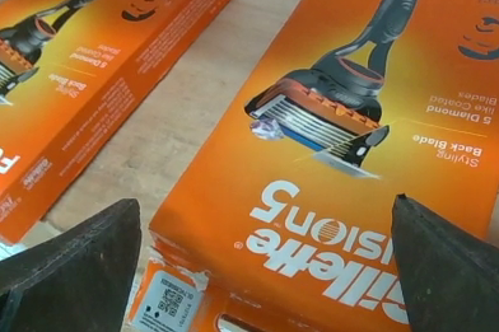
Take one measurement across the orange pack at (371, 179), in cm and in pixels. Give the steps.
Actual size: about 10.0 cm
Edge pixels: (214, 130), (488, 217)
Size in pixels = sqrt((488 - 214)^2 + (217 - 130)^2) = 287 px
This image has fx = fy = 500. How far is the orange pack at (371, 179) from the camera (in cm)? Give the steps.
Depth = focal length * actual size / size in pixels = 500 * 10.0 / 287 = 17.4 cm
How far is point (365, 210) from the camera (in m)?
0.16
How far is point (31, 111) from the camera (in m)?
0.21
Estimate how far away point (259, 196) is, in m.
0.17
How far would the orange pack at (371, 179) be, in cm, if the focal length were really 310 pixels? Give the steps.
Depth = focal length * actual size / size in pixels = 310 * 10.0 / 287 = 10.8 cm
